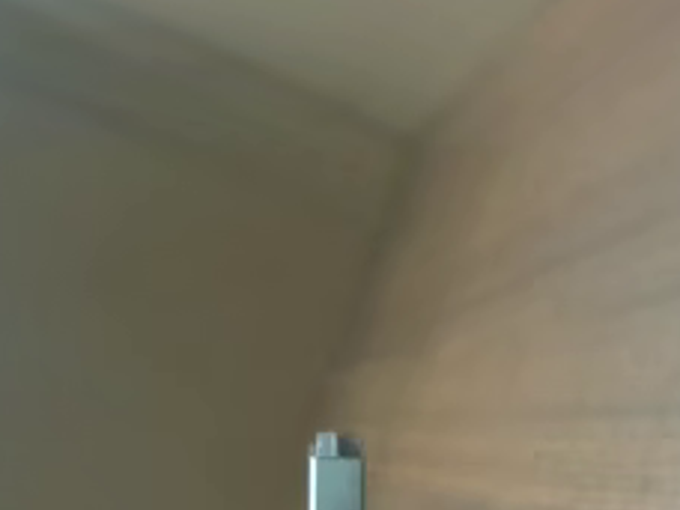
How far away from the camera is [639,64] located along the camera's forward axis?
1.806 ft

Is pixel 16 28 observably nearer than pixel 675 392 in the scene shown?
No

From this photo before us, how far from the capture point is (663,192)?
1.525 feet

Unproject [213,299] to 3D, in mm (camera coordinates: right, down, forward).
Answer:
(-128, 46, 972)

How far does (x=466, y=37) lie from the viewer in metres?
0.83

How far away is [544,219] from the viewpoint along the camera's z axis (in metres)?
0.60

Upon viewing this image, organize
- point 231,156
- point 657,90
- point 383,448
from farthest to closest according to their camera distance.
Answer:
point 231,156 → point 383,448 → point 657,90

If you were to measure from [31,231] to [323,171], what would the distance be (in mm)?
302

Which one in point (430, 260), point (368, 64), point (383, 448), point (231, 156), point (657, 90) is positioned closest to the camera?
point (657, 90)

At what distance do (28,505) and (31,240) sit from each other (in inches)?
10.10

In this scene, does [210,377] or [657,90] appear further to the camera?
[210,377]

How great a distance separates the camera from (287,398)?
38.12 inches

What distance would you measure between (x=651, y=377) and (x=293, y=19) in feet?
1.92

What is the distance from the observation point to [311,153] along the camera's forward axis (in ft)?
3.35

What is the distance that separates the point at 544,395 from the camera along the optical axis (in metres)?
0.50

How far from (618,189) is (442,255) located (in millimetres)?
267

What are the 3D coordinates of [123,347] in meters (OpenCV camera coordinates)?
(-0.213, 0.091, 0.946)

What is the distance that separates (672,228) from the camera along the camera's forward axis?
44.3 centimetres

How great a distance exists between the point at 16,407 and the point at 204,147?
12.52 inches

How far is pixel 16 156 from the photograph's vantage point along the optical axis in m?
0.96

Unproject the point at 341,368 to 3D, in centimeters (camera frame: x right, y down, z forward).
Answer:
(0.1, 11.1, 94.4)

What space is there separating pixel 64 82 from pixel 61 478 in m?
0.40
